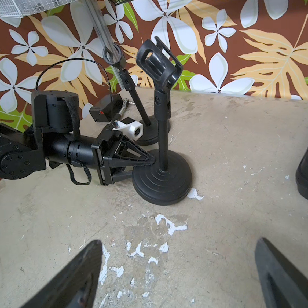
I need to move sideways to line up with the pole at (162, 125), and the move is 2.4 centimeters left.
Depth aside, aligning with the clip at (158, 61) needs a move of 2.4 centimeters left and 7.6 centimeters up.
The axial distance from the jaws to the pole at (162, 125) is 19.1 centimeters.
